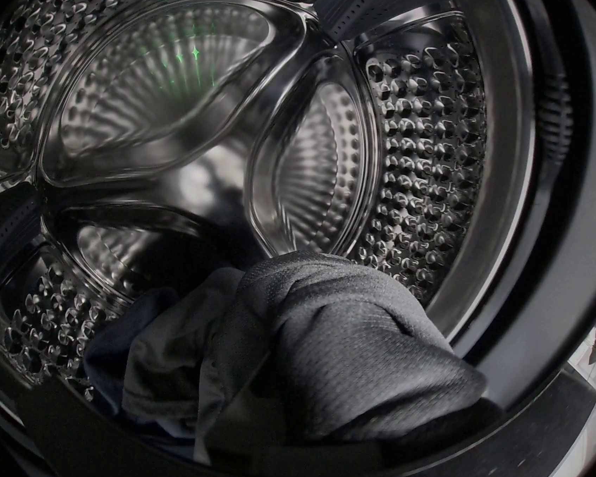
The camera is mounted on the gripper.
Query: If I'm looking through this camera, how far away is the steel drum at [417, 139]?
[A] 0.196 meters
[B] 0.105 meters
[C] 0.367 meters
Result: [A] 0.196 meters
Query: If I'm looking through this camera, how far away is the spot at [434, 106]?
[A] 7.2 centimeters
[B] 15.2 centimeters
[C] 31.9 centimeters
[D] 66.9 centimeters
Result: [B] 15.2 centimeters
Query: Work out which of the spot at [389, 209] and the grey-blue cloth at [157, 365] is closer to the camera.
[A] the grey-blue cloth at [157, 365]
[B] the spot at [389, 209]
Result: [A] the grey-blue cloth at [157, 365]
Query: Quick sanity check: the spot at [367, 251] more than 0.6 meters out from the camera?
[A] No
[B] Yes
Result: [A] No
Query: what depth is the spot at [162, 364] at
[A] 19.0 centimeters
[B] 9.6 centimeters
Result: [B] 9.6 centimeters
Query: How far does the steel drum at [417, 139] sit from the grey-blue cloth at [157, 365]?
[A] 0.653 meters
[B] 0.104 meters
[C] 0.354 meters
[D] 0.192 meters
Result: [C] 0.354 meters
